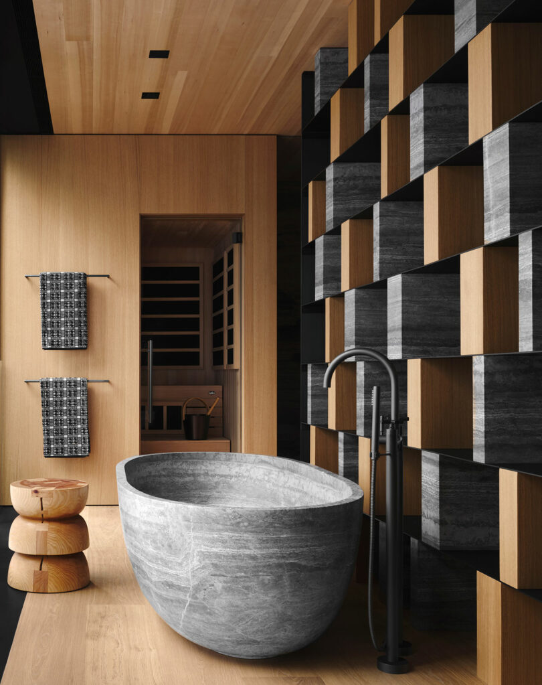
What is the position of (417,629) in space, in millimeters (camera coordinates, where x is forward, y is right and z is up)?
(2656, 553, -1079)

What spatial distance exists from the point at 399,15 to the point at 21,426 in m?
3.64

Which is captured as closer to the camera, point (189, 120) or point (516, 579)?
point (516, 579)

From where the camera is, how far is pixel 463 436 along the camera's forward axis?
243cm

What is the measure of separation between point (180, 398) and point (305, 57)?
361 cm

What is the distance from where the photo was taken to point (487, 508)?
2371 millimetres

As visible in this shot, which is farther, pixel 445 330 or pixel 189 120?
pixel 189 120

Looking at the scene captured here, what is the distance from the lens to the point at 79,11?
3.38 metres

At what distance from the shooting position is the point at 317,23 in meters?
3.46

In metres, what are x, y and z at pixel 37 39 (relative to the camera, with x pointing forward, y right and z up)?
(3.68, -1.22, 1.58)

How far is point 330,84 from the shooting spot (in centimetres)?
376

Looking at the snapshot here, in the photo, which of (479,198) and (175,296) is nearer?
(479,198)

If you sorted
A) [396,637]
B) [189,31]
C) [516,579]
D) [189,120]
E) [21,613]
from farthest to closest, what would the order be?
1. [189,120]
2. [189,31]
3. [21,613]
4. [396,637]
5. [516,579]

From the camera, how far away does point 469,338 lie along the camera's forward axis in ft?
6.93

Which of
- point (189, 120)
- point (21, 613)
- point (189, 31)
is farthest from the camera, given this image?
point (189, 120)

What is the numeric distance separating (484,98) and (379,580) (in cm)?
206

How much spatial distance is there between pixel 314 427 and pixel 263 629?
171 centimetres

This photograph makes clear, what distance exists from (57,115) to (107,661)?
3661 mm

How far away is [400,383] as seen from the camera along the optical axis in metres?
2.88

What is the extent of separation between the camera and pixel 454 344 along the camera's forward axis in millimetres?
2506

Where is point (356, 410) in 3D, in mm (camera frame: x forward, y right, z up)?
(3084, 376, -296)

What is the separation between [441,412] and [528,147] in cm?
92

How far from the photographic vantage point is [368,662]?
229cm
